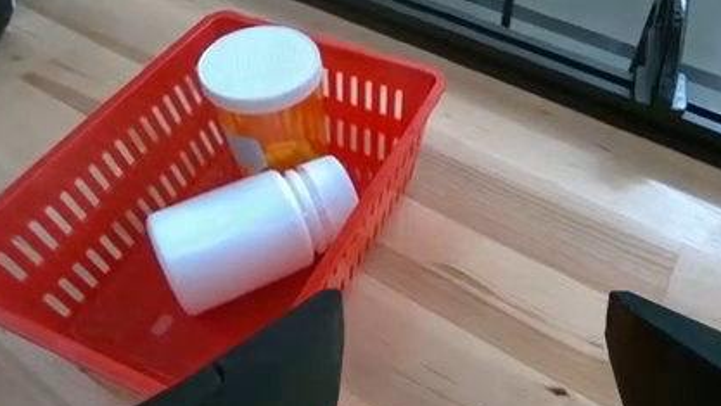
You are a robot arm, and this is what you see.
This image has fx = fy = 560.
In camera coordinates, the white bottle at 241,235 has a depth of 20.3 cm.
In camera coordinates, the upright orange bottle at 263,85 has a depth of 20.6 cm.
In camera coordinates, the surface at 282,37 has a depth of 22.3 cm.
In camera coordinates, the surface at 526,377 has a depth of 20.0 cm.
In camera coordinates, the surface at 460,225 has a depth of 24.5 cm.
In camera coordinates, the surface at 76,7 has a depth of 37.0 cm.
